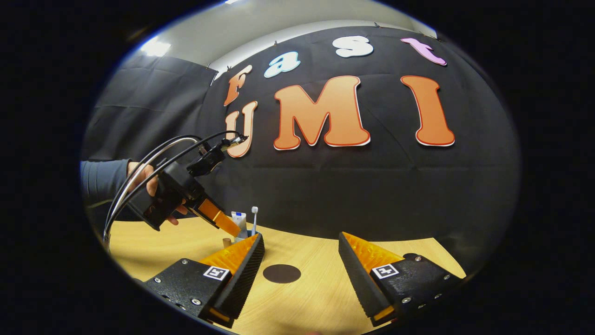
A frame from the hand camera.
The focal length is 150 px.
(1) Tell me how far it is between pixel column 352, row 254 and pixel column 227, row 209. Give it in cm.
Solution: 83.3 centimetres
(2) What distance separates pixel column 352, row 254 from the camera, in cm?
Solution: 9.3 centimetres
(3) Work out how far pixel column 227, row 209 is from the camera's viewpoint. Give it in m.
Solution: 0.768 metres
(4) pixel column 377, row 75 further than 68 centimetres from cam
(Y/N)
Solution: N
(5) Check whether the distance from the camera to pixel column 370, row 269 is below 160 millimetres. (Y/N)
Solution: Y
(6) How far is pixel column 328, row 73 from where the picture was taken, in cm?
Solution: 44.3 centimetres
